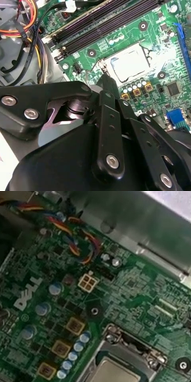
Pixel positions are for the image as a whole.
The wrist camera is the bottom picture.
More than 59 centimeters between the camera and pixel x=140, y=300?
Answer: No.
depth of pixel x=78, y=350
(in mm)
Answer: 233
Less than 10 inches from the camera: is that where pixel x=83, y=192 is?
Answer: Yes.
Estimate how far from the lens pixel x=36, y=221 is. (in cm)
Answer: 23.5
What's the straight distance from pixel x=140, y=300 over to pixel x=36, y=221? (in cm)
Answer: 9.1
